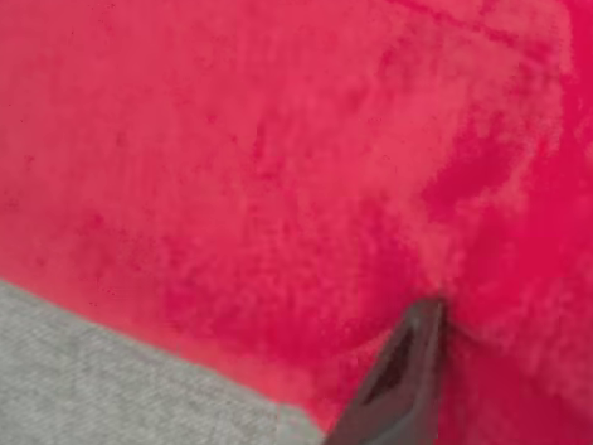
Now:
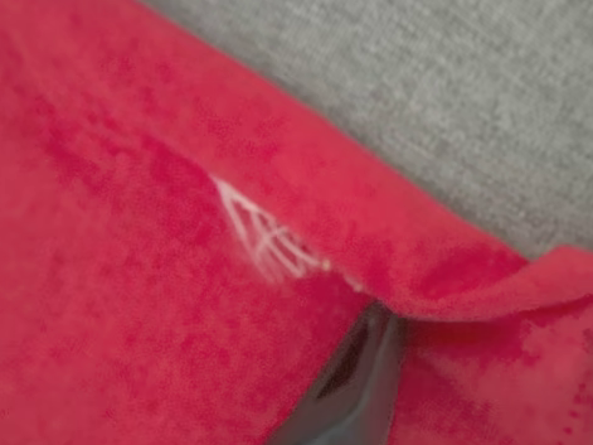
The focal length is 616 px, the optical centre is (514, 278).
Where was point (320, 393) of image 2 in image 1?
on the gripper
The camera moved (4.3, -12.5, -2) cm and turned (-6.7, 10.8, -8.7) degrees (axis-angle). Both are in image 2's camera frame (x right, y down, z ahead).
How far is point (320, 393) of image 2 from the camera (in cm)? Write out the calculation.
In image 1: it moves with the camera, so can't triangulate
Depth ≈ 8.2 cm
